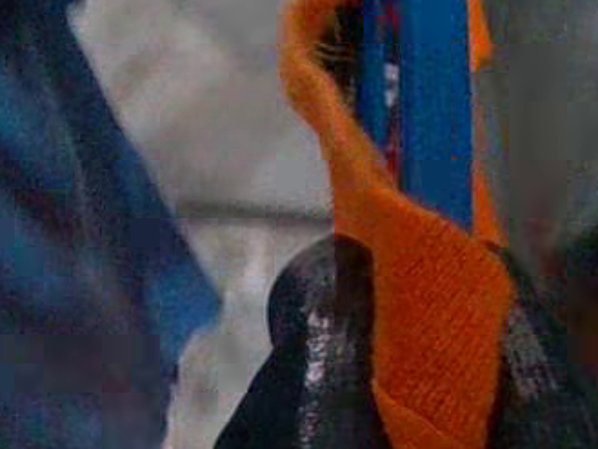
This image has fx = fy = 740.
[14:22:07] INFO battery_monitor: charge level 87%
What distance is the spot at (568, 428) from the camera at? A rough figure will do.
2 inches
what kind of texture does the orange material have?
fine ribbed lines
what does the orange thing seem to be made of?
knitted or woven fabric
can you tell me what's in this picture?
a blurry close-up of some orange fabric by dark gripper fingers, with a flat blue piece behind it and dark blue material off to the left.
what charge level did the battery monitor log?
it logged a charge level of 87%.
